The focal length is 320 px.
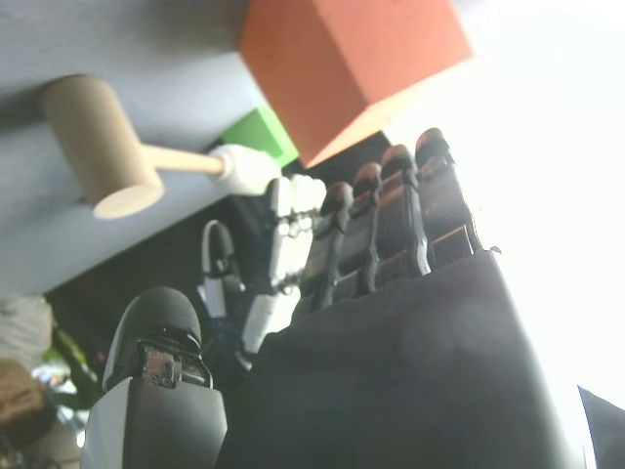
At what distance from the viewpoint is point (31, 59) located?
147mm

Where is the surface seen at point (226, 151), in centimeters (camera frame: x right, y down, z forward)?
(-10.2, -9.2, 30.4)

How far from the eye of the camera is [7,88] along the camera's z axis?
15.4cm

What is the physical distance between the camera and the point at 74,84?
174 mm

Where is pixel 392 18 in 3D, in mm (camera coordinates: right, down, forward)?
(32, -129, 178)

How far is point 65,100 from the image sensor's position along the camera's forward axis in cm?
17.3

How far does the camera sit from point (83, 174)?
0.579 feet

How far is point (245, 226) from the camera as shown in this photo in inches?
31.95

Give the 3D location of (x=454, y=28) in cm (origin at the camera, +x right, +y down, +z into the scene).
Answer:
(7.4, -13.6, 19.7)

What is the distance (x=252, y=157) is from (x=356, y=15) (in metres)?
0.19

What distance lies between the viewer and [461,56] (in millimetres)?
199

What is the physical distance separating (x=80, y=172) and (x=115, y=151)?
0.074 feet

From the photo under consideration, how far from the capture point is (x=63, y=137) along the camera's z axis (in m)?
0.17

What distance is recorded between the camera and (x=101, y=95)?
0.18 metres
